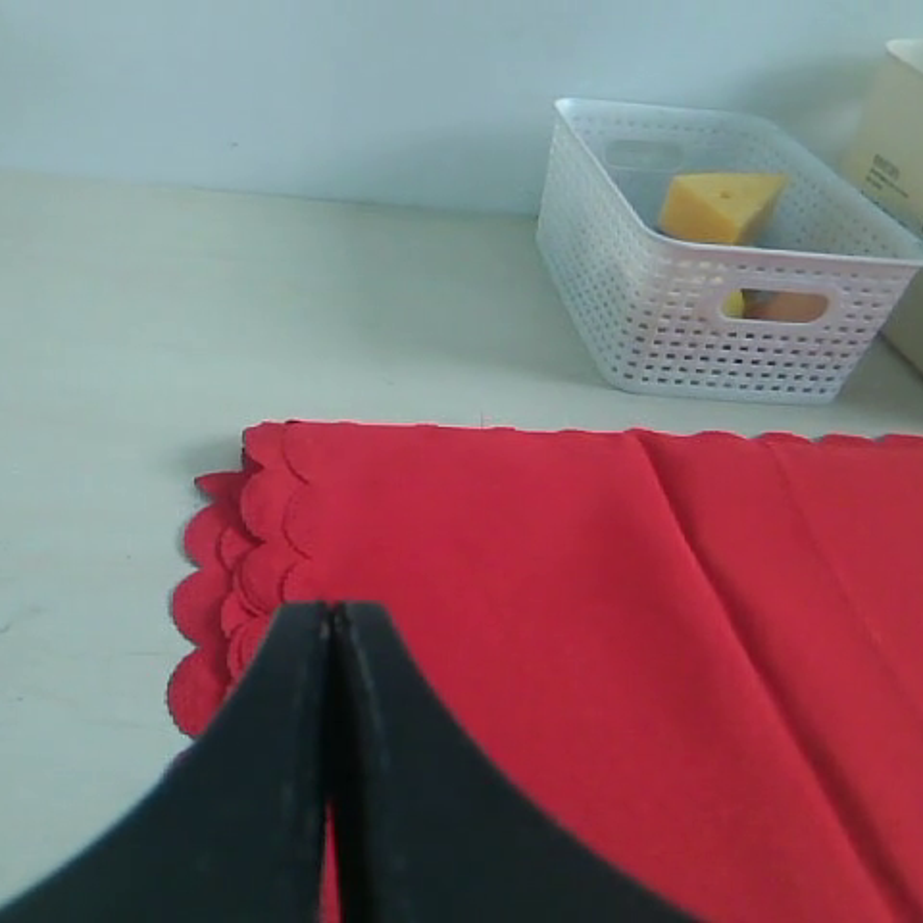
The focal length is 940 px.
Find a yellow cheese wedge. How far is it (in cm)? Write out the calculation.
Location: (708, 206)
Opposite edges: (664, 209), (773, 209)
Size in pixels = 773 - 664 = 109 px
True size ≈ 5.8 cm
Distance from the camera = focal length × true size / size in pixels = 940 × 5.8 / 109 = 50.0 cm
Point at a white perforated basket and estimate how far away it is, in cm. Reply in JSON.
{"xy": [645, 293], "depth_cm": 46.4}
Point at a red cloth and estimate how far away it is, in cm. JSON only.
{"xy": [683, 633], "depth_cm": 35.1}
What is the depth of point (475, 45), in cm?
60.7
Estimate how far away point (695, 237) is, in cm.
52.6
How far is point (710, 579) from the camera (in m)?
0.38
